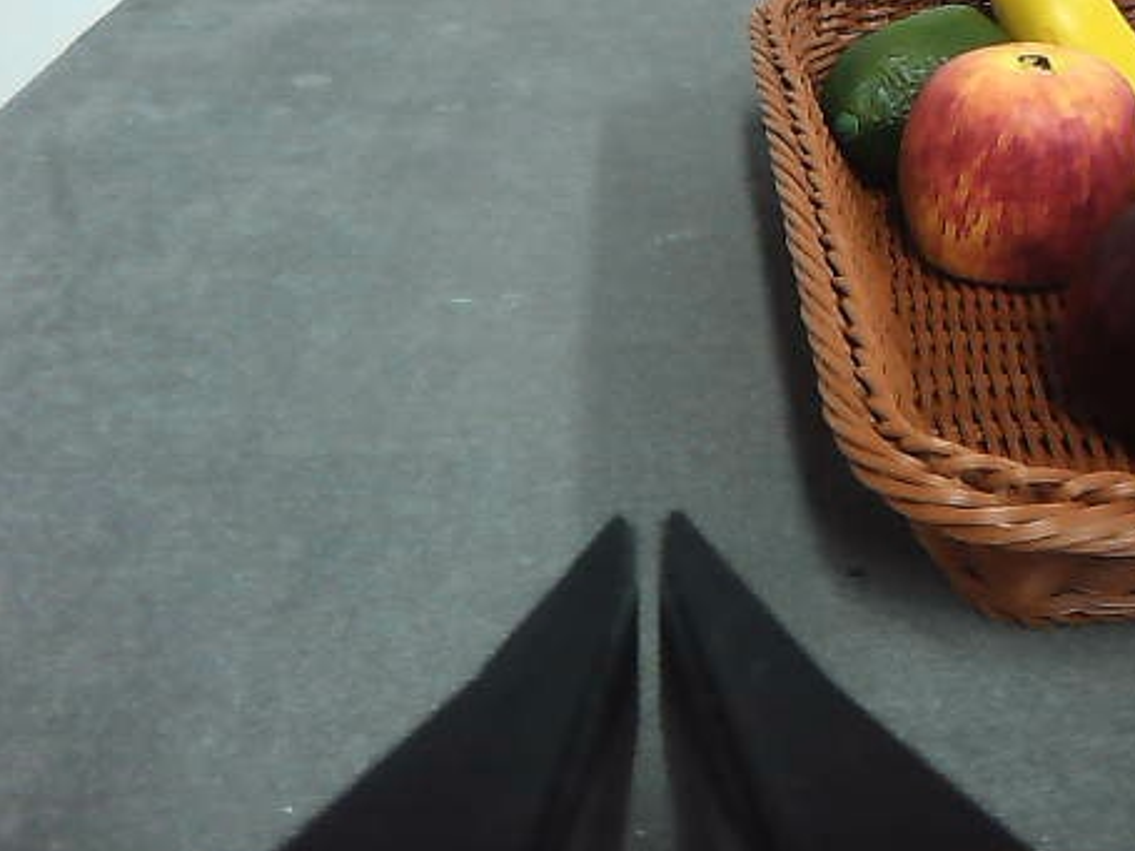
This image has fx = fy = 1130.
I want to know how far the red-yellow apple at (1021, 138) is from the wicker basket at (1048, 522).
0.14 m.
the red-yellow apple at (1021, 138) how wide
0.07 m.
